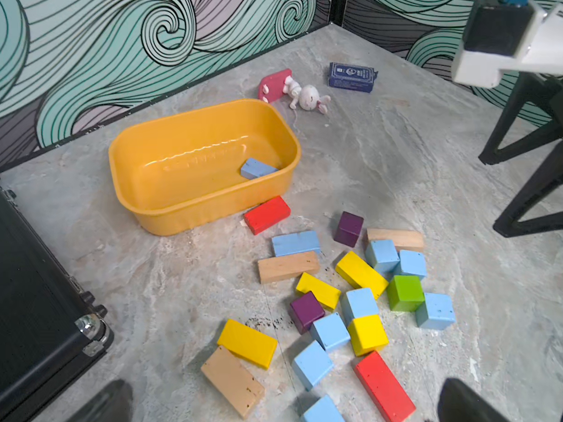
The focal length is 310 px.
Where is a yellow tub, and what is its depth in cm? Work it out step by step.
Location: (177, 157)
Edges: (189, 112), (224, 216)
Span in pixels = √((224 − 189)² + (216 − 112)²) = 110 px
Actual span ≈ 16.6 cm
Depth = focal length × actual span ÷ span in pixels = 310 × 16.6 ÷ 110 = 46.8 cm
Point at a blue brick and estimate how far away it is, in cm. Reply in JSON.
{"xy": [328, 329], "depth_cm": 32.6}
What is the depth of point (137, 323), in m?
0.350
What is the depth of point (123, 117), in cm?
57.8
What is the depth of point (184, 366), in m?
0.328
